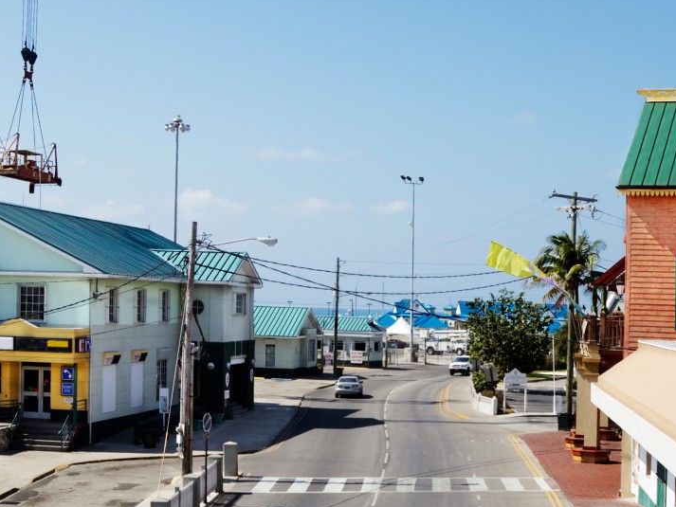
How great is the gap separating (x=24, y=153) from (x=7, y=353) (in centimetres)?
2641

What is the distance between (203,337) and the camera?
52.8 m

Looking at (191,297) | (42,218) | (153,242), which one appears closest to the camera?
(191,297)

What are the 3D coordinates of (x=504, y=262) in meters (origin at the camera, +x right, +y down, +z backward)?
(6.78, 0.38, -44.89)

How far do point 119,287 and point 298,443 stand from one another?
9357mm

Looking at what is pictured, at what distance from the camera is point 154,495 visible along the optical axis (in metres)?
26.1

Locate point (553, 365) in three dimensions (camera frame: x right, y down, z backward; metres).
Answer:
(12.85, 6.70, -65.43)

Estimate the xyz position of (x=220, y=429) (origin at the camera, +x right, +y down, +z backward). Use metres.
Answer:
(-5.11, 7.75, -48.57)

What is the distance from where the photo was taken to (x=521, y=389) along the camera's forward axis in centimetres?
5711

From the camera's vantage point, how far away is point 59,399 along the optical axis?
42040 mm

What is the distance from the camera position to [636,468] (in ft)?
99.1

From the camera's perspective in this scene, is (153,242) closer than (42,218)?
No

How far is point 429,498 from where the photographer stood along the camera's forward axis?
1236 inches

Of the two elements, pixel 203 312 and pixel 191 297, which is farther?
pixel 203 312

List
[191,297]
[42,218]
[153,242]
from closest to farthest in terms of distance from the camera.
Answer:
[191,297] → [42,218] → [153,242]

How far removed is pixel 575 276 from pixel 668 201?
23590 millimetres

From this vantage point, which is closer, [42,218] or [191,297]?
[191,297]

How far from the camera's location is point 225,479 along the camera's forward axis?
34.6 m

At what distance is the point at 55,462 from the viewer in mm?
37504

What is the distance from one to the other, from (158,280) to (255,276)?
491 inches

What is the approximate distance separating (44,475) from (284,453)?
9571mm

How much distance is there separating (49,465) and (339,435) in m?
13.9

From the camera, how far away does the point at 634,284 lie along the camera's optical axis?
25.2 m
